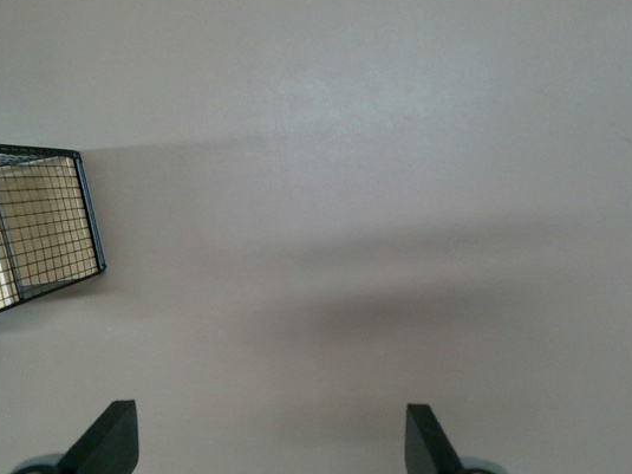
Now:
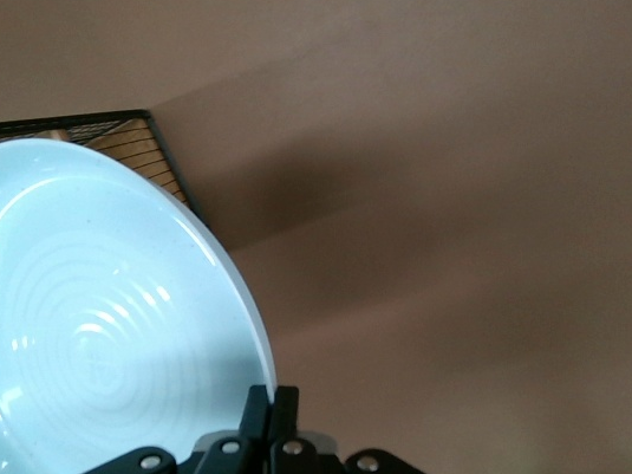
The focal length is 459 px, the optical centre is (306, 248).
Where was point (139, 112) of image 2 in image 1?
[69, 152]
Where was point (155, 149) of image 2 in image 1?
[75, 187]
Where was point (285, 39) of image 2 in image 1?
[209, 128]
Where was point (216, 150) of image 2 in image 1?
[129, 202]
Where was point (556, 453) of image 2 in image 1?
out of view
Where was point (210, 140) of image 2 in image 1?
[126, 192]
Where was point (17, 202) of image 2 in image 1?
out of view
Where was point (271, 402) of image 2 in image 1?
on the gripper
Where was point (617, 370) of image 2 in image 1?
out of view
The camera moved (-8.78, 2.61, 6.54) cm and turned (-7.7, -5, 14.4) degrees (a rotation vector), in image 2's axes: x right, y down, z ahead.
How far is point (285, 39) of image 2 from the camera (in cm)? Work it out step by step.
Same point in image 1: (209, 128)
Lens distortion: small
With the camera's turn undone = (209, 128) rotated by (7.7, 5, -14.4) degrees = (212, 87)
Shift in x = 212 − 285 = -73 px
Pixels from centre = 212 − 306 = -94 px
Depth = (focal length × move right − pixels from centre × move ahead) ÷ shift = (459 × (-8.78) − (-94) × 6.54) ÷ (-73) = (-4030.02 − (-614.76)) ÷ (-73) = -3415.26 ÷ (-73) = 46.8 cm
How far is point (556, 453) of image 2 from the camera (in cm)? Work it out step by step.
Same point in image 1: out of view, so can't triangulate
Depth by eye ≈ 58.2 cm
